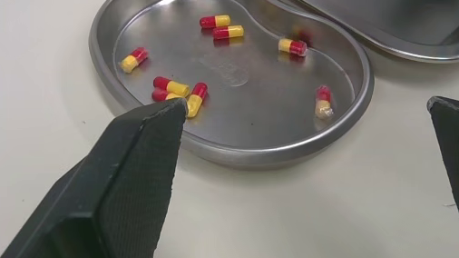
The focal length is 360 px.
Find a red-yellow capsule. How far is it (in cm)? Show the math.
Location: (138, 55)
Opposite edges: (123, 68), (145, 50)
Span in the image = √((145 - 123)² + (68 - 50)²) = 28 px
Physical span ≈ 1.8 cm
Distance = focal length · physical span / span in the image = 360 · 1.8 / 28 = 23.1 cm
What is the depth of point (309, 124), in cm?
18.5
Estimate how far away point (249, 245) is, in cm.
14.3
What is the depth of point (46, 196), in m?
0.061
